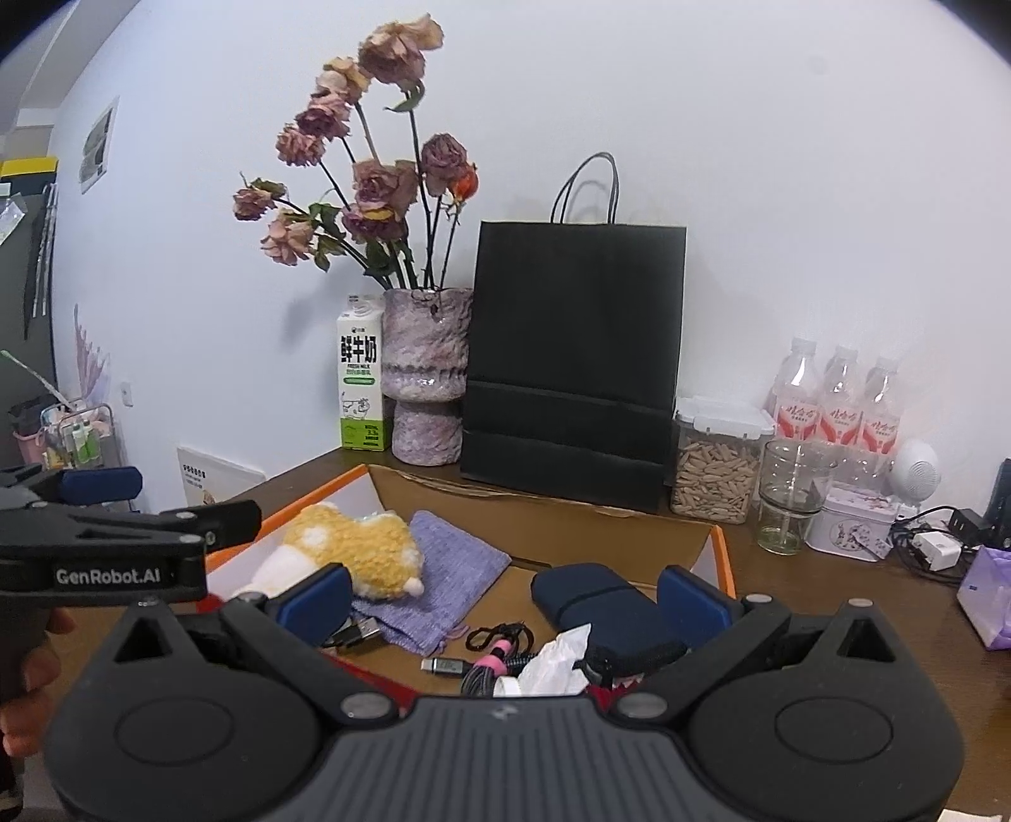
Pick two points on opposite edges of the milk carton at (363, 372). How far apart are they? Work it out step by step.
Real size: about 23.3 cm
Opposite edges: (361, 297), (367, 450)
Apparent size = sqrt((367 - 361)^2 + (450 - 297)^2) = 153 px
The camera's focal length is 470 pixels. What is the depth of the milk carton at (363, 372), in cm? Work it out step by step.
Depth = focal length * real size / apparent size = 470 * 23.3 / 153 = 71.6 cm
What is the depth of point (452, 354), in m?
0.600
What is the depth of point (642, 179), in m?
0.526
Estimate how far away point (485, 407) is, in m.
0.588
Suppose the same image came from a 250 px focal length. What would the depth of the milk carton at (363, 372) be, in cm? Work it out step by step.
Depth = focal length * real size / apparent size = 250 * 23.3 / 153 = 38.1 cm
